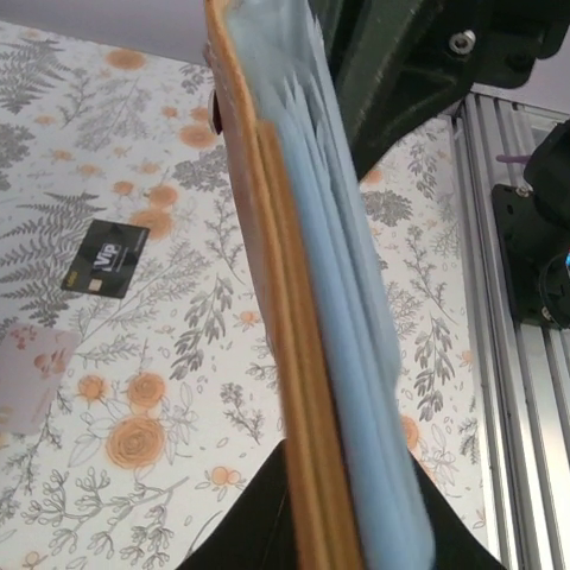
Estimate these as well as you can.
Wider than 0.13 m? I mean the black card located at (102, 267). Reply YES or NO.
NO

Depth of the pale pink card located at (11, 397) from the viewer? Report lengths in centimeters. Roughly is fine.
Roughly 37 cm.

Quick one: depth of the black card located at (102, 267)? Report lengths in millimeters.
It's 452 mm away.

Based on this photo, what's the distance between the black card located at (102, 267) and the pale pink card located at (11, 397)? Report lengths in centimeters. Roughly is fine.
~13 cm

